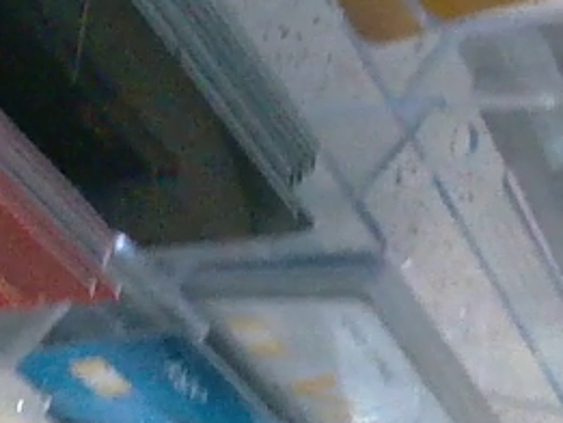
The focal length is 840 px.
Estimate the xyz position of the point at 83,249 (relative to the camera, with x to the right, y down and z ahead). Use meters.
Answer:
(-0.029, 0.005, 0.120)

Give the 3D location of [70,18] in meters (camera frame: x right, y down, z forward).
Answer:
(-0.026, -0.024, 0.100)

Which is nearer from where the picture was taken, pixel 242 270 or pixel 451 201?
pixel 242 270

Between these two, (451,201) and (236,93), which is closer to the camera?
(236,93)

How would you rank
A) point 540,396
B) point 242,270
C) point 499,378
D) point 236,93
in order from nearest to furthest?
point 236,93 → point 242,270 → point 499,378 → point 540,396

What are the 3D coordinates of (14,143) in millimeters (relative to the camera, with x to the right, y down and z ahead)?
(-36, -9, 110)

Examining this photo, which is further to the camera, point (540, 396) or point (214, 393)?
point (540, 396)

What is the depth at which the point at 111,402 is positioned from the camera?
0.164 m

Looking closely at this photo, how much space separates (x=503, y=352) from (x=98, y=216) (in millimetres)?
210

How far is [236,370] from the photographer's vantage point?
0.156 metres

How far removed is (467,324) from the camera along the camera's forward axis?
282 millimetres

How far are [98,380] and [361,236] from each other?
0.334 ft

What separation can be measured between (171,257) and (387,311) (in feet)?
0.115

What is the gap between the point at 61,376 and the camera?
16.2 centimetres

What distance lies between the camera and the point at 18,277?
127mm

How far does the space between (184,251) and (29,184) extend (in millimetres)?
29

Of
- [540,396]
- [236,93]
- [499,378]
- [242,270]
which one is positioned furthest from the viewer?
[540,396]

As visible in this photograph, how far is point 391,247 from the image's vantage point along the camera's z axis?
0.249m

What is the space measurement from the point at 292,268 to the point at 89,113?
1.69 inches

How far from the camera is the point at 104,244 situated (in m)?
0.123

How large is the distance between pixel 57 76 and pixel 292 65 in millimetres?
110

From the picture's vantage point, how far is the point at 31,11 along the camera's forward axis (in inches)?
3.95

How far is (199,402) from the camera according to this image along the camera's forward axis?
15.8 centimetres
